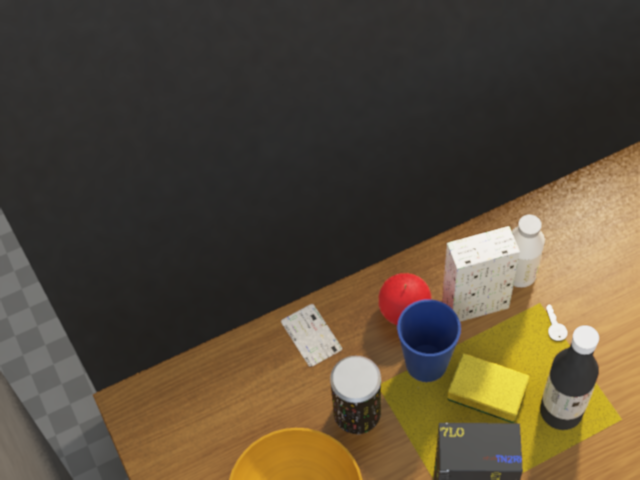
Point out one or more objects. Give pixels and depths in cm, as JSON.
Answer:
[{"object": "key", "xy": [556, 327], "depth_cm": 171.8}, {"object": "sponge", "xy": [488, 388], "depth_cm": 164.7}]

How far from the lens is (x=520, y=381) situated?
1.65 metres

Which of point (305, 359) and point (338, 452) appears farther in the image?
point (305, 359)

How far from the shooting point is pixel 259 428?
1.67 metres

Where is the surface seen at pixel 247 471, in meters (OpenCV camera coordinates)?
(-0.097, 0.309, 1.605)

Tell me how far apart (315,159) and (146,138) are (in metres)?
0.36

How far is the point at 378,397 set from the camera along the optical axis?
5.199 ft

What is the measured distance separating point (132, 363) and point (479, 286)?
87.5cm

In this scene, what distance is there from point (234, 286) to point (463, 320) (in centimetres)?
62.2

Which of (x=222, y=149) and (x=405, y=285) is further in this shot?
(x=222, y=149)

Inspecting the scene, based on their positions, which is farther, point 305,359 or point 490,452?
point 305,359

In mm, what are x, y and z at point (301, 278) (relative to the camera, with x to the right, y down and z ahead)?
(-36, 75, 2335)

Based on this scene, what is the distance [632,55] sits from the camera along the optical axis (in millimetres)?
2241

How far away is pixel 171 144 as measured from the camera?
70.97 inches

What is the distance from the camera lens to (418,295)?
168.5 cm

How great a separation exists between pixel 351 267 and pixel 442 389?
738 millimetres

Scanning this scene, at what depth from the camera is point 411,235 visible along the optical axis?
240.6 centimetres

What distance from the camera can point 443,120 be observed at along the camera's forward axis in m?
2.11
